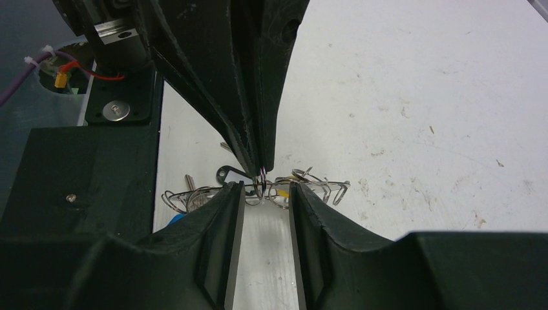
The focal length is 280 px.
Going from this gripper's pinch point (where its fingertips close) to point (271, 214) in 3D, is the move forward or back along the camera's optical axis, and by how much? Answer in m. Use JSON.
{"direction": "forward", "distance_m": 0.139}

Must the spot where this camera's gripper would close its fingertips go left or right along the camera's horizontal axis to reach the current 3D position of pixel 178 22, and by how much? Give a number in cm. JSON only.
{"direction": "left", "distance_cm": 2.2}

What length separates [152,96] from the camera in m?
0.344

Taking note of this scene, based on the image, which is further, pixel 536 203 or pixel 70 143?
pixel 536 203

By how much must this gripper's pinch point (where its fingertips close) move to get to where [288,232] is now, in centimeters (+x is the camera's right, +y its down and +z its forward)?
(2.0, 6.0, 13.2)

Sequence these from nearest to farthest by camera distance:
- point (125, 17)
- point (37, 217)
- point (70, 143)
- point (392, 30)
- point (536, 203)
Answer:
1. point (125, 17)
2. point (37, 217)
3. point (70, 143)
4. point (536, 203)
5. point (392, 30)

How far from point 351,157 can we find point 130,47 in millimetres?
288

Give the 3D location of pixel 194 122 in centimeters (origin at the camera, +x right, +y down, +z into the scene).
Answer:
(-9.3, -3.9, 33.6)

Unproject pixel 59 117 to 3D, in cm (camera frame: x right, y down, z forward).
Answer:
(-24.3, -4.3, 31.6)

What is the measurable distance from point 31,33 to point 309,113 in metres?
0.393

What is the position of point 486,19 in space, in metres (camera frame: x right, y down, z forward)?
(0.403, -0.254, 0.521)

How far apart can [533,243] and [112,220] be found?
11.91 inches

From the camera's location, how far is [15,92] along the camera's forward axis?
32.5cm

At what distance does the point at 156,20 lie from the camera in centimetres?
10.0

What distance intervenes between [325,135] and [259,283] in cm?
18.6

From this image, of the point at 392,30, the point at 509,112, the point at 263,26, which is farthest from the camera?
the point at 392,30

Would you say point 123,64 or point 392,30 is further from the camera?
point 392,30

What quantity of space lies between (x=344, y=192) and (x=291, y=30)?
0.237 m

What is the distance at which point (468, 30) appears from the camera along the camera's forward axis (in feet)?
1.626

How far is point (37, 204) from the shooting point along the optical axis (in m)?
0.266

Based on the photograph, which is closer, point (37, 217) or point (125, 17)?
point (125, 17)

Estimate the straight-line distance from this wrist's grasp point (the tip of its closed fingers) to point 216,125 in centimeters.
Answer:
4.2

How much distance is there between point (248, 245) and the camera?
0.271 metres

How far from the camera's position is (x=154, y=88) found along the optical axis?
13.79 inches

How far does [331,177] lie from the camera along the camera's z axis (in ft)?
1.041

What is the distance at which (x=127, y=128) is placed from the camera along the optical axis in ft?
1.045

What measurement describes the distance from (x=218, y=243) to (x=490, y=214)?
1.143 ft
